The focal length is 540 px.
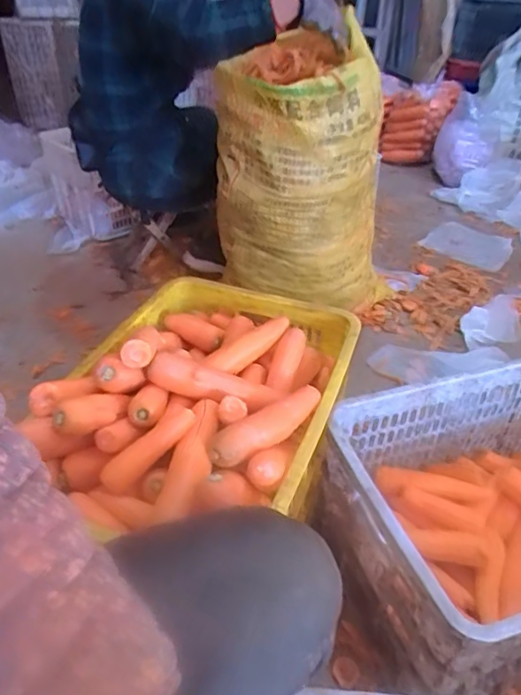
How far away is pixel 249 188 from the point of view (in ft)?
4.10

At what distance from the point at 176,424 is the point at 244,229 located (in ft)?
2.40

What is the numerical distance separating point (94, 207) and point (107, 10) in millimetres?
841

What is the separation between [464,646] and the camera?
1.816 ft

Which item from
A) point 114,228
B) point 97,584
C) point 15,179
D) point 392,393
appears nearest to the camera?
point 97,584

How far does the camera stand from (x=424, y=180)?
2.69 m

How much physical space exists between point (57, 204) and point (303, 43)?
135.7 cm

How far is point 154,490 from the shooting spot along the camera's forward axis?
0.66m

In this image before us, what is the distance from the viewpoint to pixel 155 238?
173.5 cm

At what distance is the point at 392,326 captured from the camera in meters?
1.48

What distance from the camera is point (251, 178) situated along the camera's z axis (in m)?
1.24

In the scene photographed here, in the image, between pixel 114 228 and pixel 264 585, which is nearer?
pixel 264 585

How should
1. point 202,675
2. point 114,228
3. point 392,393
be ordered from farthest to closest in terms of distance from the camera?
point 114,228 → point 392,393 → point 202,675

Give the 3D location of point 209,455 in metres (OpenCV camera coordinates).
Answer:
(-0.062, 0.131, 0.655)

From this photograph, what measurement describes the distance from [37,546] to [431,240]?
1.96 meters

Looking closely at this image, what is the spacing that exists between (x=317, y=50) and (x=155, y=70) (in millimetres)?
409

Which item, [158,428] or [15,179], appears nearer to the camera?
[158,428]

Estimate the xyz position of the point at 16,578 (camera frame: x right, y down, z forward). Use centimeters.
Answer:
(-12.5, 11.8, 27.8)

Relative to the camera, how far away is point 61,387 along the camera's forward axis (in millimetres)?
706

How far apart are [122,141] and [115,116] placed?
0.07m

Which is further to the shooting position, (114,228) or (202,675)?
(114,228)

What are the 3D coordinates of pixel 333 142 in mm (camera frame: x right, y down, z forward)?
(159, -444, 1167)

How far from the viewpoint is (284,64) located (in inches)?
53.73
